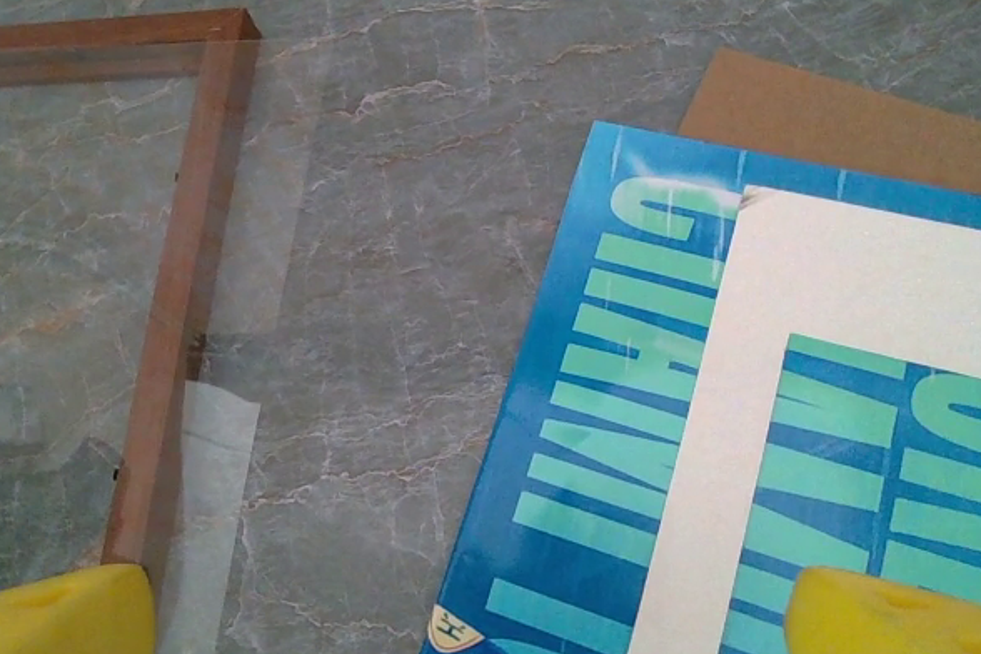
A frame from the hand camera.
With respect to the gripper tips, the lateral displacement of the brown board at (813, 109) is 5 inches to the right.
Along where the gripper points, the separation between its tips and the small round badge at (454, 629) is 3 inches.
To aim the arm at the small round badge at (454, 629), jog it 0 inches to the left and 4 inches down.
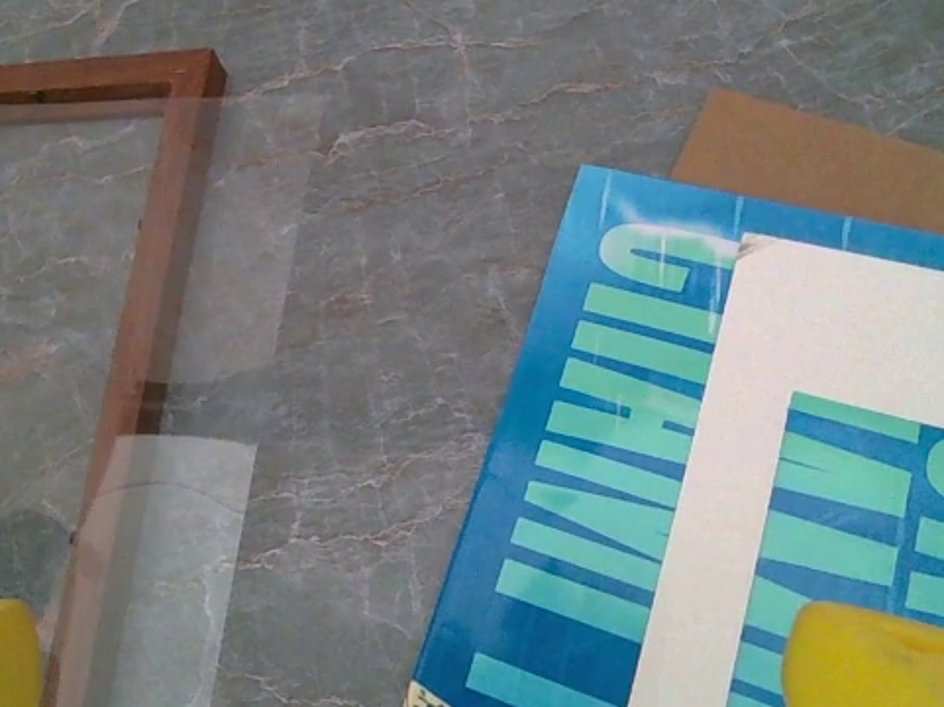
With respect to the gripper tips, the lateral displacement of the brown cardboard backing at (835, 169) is 6 inches to the right.
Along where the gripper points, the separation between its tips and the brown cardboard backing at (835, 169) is 7 inches.
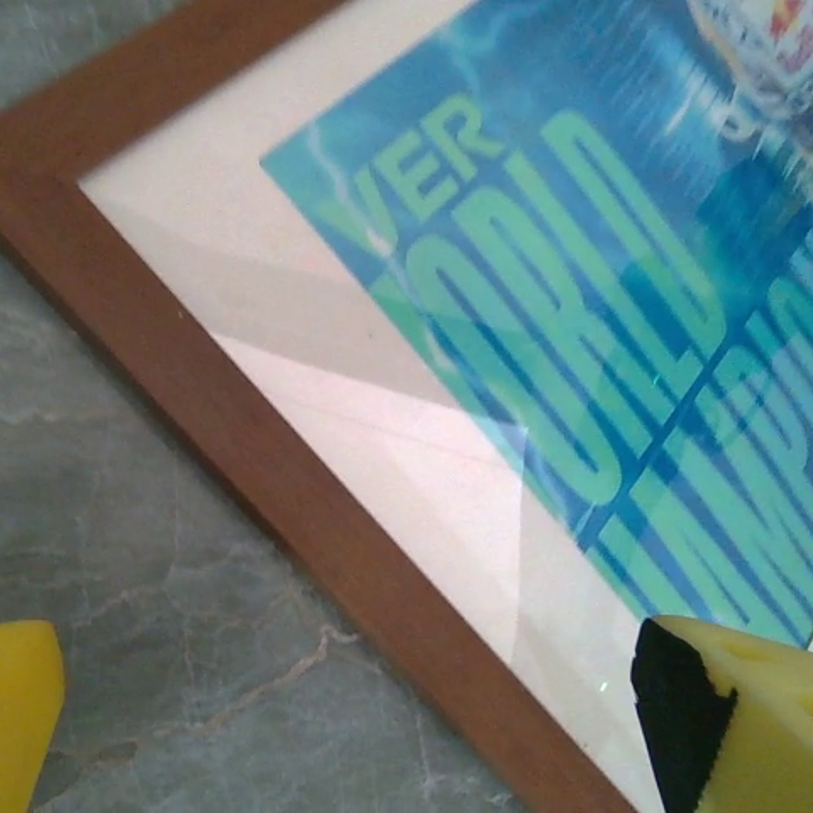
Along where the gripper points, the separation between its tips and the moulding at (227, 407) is 3 inches.
